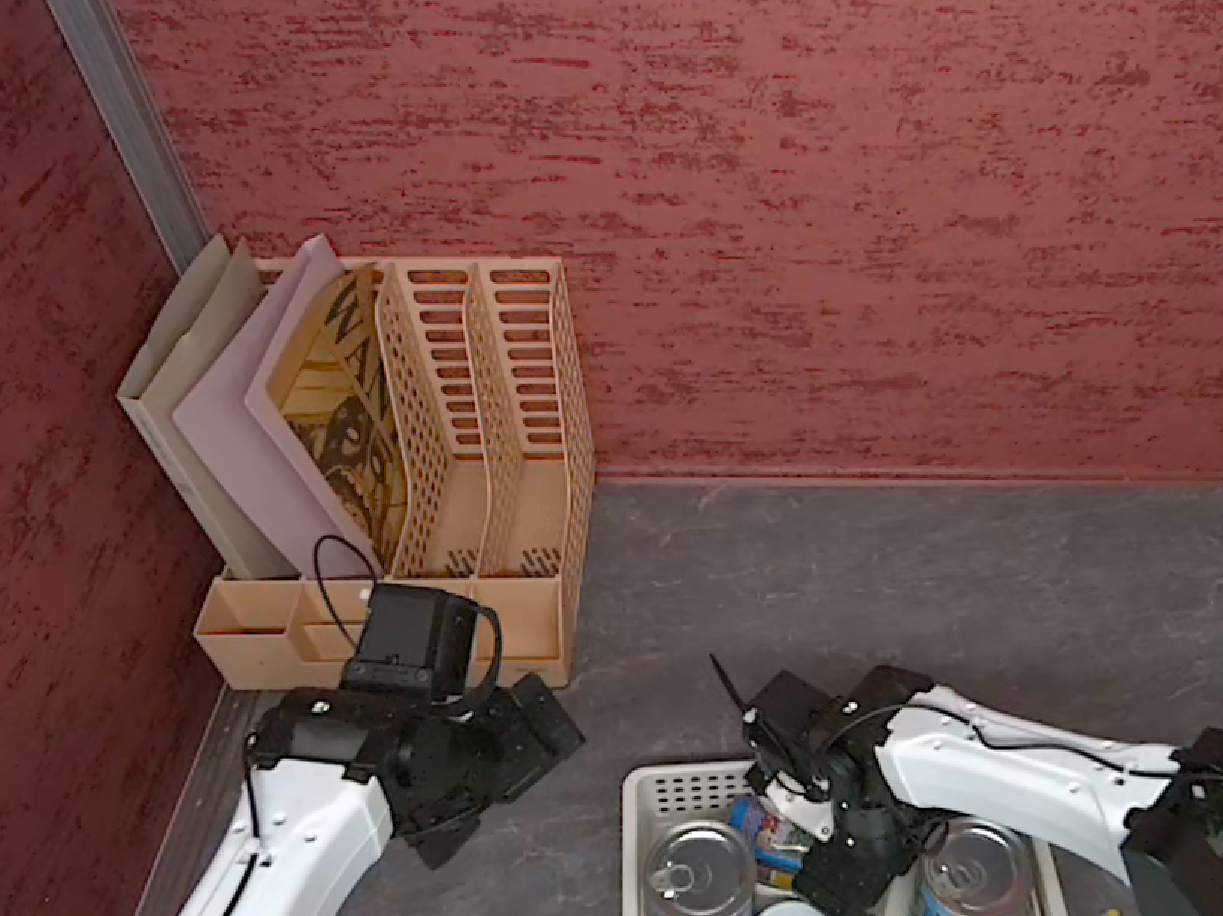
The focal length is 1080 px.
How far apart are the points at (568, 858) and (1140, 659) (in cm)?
58.8
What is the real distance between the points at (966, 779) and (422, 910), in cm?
53.1
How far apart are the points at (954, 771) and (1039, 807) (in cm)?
5.6
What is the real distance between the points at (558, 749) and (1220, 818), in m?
0.425
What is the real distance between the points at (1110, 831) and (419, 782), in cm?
35.9
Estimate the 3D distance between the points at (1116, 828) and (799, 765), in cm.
27.4
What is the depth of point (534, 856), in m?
0.947
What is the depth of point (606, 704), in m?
1.048
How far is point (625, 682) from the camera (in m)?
1.068
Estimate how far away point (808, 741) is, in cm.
70.0
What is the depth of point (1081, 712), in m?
1.038
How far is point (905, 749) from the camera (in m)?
0.646
